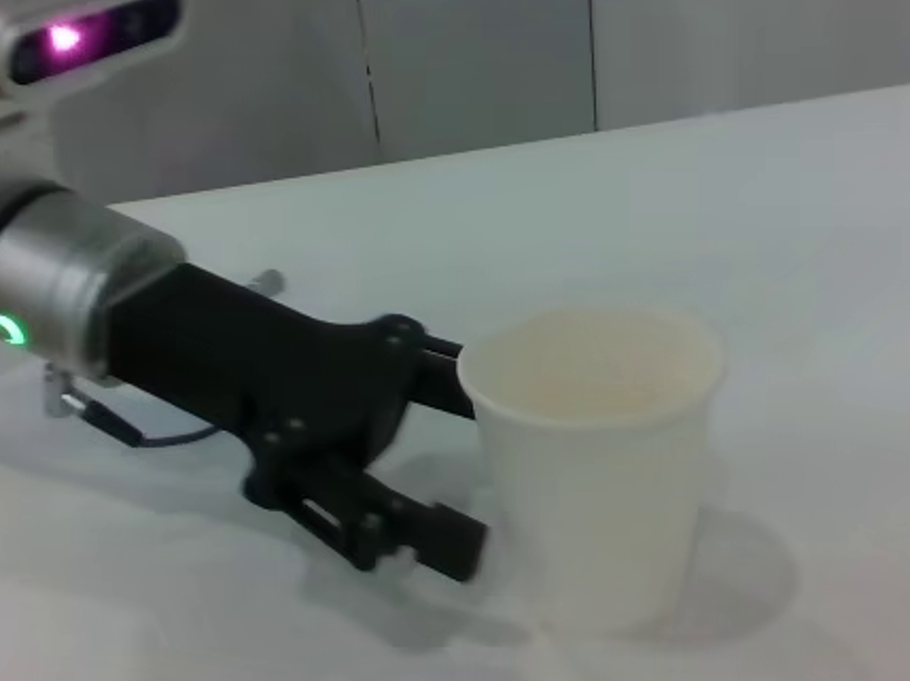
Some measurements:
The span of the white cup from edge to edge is 6 cm.
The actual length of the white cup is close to 10 cm.
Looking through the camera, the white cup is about 39 cm away.
